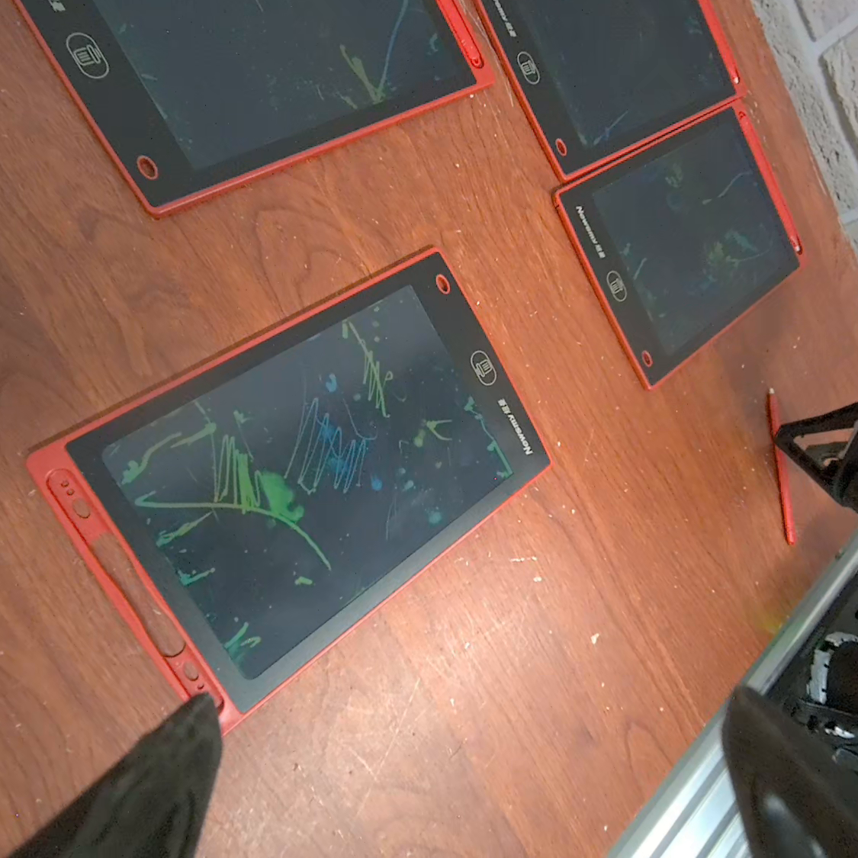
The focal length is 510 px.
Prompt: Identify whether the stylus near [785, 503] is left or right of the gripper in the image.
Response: Right

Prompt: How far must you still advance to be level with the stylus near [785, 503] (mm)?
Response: 267 mm

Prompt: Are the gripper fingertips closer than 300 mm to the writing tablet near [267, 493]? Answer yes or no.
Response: Yes

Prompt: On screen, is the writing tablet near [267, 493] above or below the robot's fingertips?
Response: Above

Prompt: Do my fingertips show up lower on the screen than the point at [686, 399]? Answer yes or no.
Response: Yes

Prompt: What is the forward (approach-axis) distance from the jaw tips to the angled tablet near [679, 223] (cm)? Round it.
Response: 34 cm

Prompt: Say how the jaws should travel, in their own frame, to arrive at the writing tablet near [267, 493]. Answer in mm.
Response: 104 mm to the left; 60 mm down; 149 mm forward

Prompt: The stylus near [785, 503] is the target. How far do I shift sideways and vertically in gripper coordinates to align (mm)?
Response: 242 mm to the right; 152 mm down

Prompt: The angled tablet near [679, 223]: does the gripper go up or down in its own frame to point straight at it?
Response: Up

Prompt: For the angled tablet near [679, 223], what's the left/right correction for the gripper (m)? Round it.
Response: 0.15 m to the right

